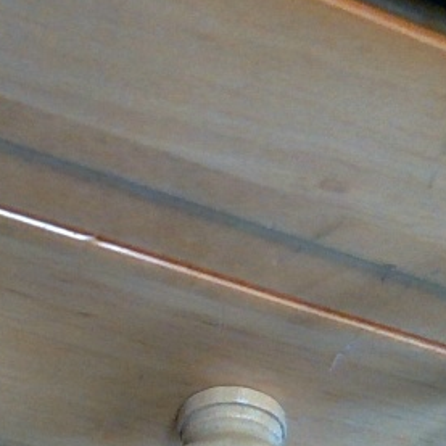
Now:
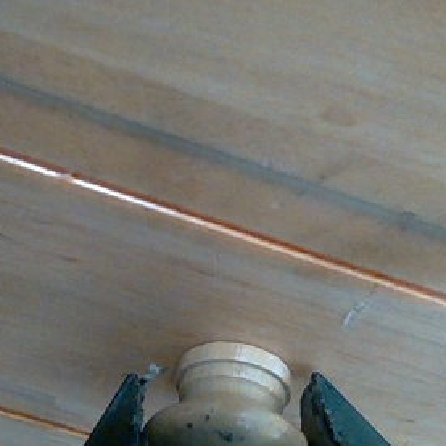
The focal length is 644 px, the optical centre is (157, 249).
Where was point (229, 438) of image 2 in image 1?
moved
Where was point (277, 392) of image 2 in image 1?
moved
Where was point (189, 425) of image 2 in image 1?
moved
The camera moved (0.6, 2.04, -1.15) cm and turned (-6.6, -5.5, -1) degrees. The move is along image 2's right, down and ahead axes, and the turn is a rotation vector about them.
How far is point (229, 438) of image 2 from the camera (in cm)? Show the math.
Match in image 1: it moved, so can't triangulate
Depth ~ 8.4 cm
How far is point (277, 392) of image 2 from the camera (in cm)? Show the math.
Match in image 1: it moved, so can't triangulate
Depth ~ 9.6 cm
